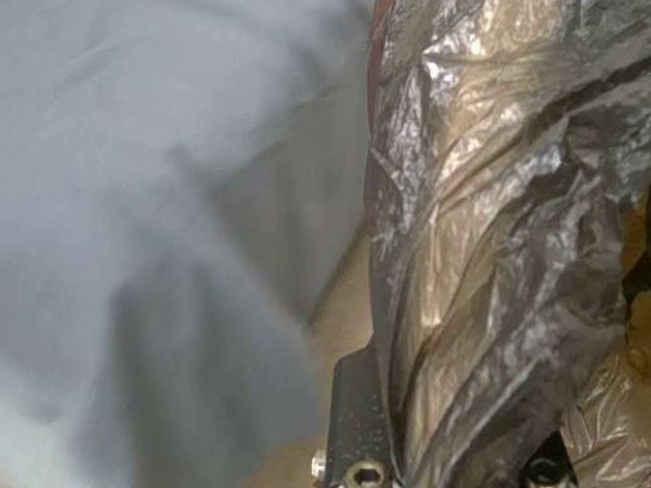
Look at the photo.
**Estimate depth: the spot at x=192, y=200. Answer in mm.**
381 millimeters

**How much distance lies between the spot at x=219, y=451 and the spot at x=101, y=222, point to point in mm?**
136 millimeters

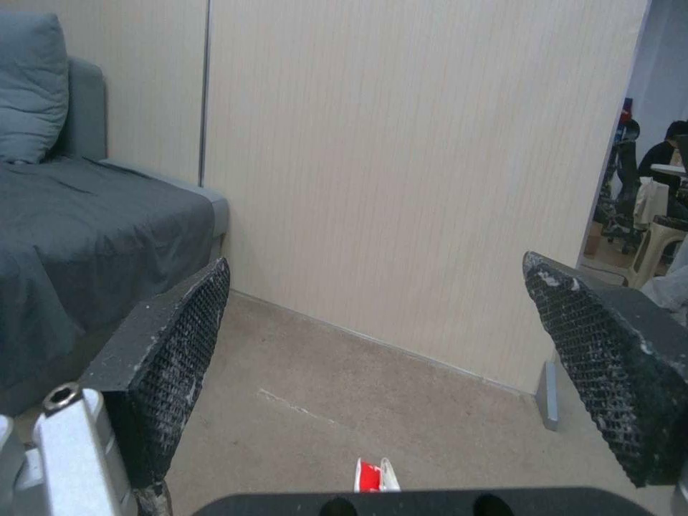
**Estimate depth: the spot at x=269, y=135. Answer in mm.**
1204 millimeters

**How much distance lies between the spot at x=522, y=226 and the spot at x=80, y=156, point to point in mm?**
1540 millimeters

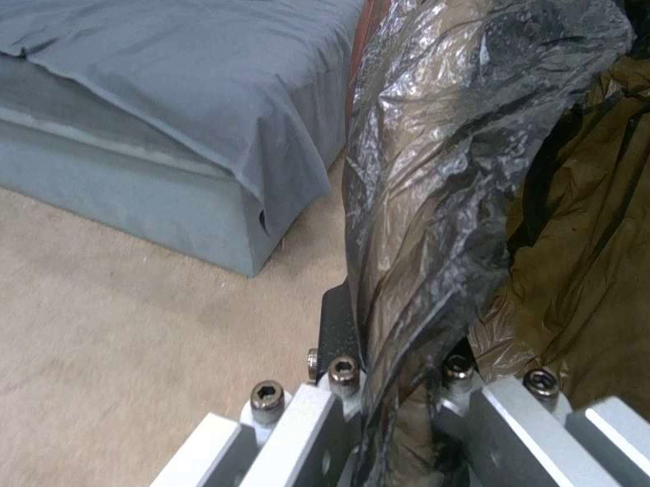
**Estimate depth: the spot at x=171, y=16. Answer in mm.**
845 millimeters

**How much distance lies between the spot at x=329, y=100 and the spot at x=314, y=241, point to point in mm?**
216 millimeters

